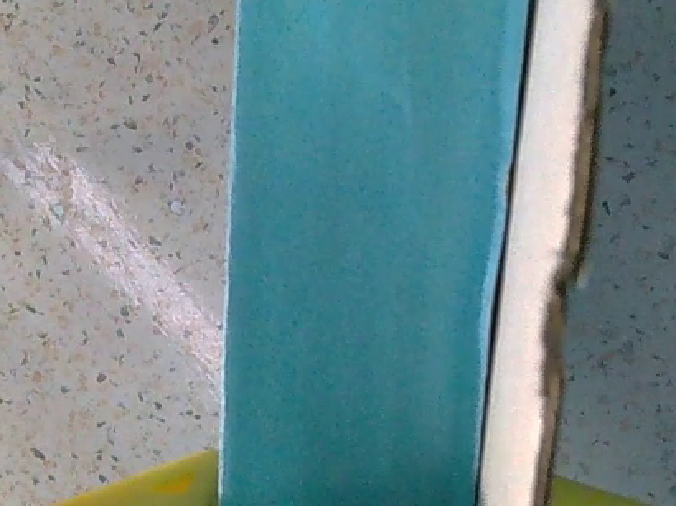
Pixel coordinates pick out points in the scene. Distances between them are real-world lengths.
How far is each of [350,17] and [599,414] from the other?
0.542 ft

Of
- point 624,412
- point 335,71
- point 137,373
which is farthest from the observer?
point 137,373

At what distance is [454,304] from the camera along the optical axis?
2.61 inches

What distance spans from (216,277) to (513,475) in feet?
0.508

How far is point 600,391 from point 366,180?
0.504 feet

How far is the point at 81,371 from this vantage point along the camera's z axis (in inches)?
8.49

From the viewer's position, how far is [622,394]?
0.190 m

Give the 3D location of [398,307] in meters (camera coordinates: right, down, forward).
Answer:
(0.006, 0.006, 0.066)

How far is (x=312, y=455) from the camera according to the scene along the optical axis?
0.226 ft

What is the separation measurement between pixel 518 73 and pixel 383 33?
0.014 metres

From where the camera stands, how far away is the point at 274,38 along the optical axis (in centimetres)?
6.3

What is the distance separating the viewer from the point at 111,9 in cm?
19.9

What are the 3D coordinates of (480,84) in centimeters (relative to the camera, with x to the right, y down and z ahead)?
(1.4, -1.7, 6.4)

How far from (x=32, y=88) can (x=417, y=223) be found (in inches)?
7.25

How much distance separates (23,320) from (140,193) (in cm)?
6.2

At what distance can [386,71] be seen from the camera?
63 millimetres

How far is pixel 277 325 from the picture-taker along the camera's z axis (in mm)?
67

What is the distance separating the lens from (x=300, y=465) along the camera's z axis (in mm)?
69

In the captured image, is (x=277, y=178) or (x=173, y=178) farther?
(x=173, y=178)

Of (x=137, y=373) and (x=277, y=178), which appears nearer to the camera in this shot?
(x=277, y=178)

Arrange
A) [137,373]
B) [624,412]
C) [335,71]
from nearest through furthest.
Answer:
[335,71] < [624,412] < [137,373]

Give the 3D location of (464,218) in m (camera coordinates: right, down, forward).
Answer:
(0.013, -0.004, 0.065)

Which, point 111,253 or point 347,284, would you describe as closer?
point 347,284
